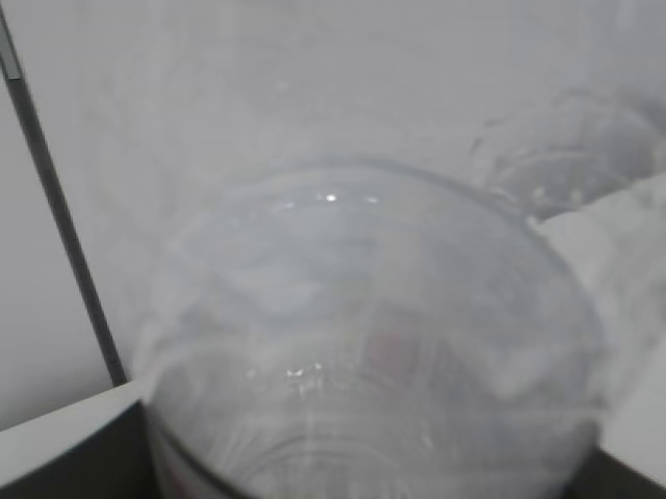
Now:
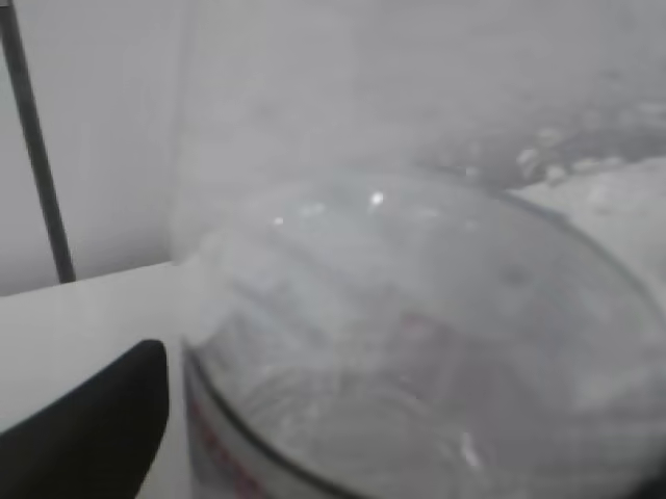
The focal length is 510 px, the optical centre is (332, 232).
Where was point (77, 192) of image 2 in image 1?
[120, 300]
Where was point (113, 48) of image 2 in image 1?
[140, 177]
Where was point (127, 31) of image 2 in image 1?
[150, 161]
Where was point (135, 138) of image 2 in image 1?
[166, 246]
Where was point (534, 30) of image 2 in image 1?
[517, 83]
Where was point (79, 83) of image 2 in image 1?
[114, 211]
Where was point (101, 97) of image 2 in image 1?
[133, 218]
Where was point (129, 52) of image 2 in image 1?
[153, 177]
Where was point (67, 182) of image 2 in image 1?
[111, 293]
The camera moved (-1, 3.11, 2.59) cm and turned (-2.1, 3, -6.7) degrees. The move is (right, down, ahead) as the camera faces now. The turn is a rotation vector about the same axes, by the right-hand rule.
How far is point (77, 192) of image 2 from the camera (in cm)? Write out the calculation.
Match in image 1: (120, 300)
Lens distortion: small
Corrected for the turn = (120, 300) rotated by (2.1, -3, 6.7) degrees = (83, 255)
Disparity in y = 255 − 192 = 63 px
Pixels from centre = 255 − 232 = 23 px
Depth = (focal length × move down − pixels from centre × move ahead) / disparity = (510 × 3.11 − 23 × 2.59) / 63 = (1586.1 − 59.57) / 63 = 1526.53 / 63 = 24.2 cm
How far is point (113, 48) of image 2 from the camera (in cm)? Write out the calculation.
Match in image 1: (140, 177)
Lens distortion: small
Corrected for the turn = (140, 177) rotated by (2.1, -3, 6.7) degrees = (117, 132)
Disparity in y = 132 − 48 = 84 px
Pixels from centre = 132 − 232 = -100 px
Depth = (focal length × move down − pixels from centre × move ahead) / disparity = (510 × 3.11 − (-100) × 2.59) / 84 = (1586.1 − (-259)) / 84 = 1845.1 / 84 = 22.0 cm
